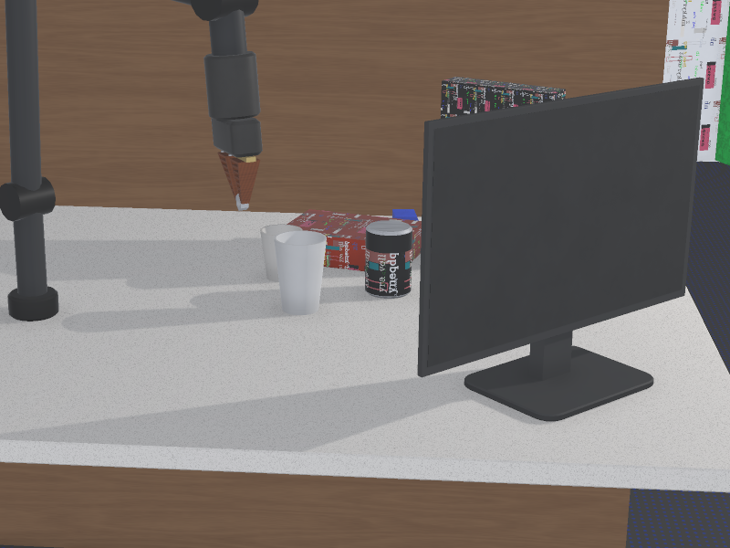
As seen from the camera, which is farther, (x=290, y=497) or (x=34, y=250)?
(x=290, y=497)

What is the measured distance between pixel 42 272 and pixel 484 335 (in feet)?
2.36

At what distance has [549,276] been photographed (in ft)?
5.88

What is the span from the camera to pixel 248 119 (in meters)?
1.67

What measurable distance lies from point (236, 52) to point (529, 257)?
0.45 m

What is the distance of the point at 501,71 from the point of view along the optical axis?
268.6 cm

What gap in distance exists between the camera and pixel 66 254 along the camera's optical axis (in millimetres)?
2397

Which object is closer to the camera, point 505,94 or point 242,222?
point 505,94

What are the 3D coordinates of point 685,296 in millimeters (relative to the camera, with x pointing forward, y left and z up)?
(2228, -515, -36)

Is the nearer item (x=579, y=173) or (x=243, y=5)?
(x=243, y=5)

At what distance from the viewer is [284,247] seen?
2.08 m

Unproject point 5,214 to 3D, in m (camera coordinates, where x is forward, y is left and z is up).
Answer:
(2.042, 0.530, 0.088)

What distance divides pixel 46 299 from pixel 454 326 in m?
0.69

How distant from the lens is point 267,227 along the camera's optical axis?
89.98 inches

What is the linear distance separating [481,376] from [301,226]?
2.046 feet

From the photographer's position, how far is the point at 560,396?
1.80 meters

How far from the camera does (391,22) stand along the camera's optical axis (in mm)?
2670

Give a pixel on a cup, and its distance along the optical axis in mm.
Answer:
[300, 269], 2085 mm
